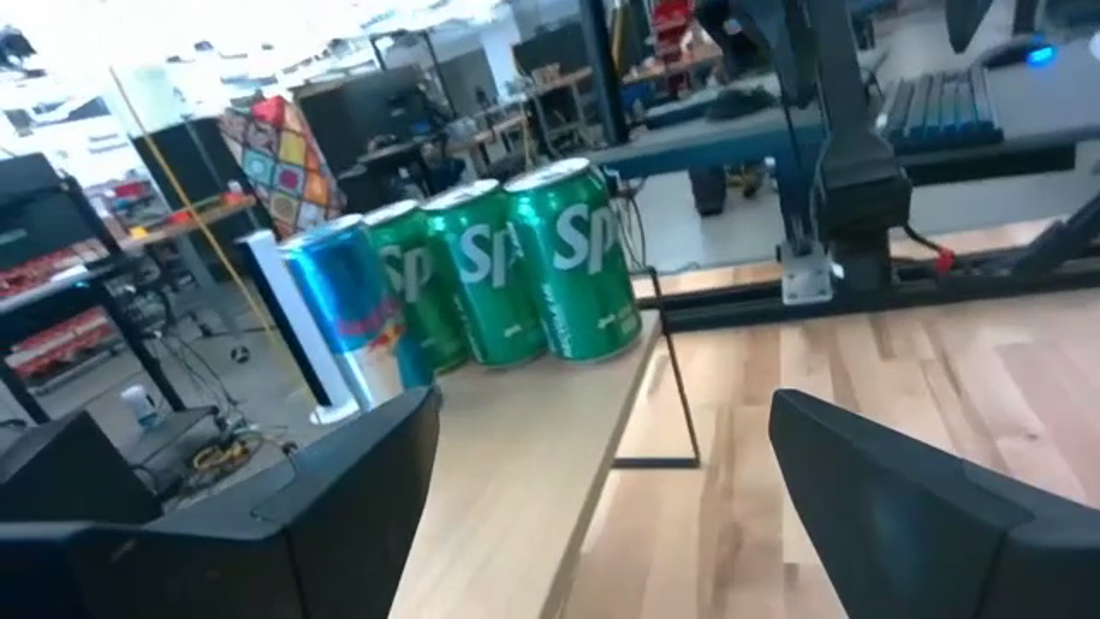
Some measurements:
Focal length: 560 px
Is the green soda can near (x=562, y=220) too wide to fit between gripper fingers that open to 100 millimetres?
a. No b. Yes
a

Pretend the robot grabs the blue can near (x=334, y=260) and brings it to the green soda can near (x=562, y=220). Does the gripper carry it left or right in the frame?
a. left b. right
b

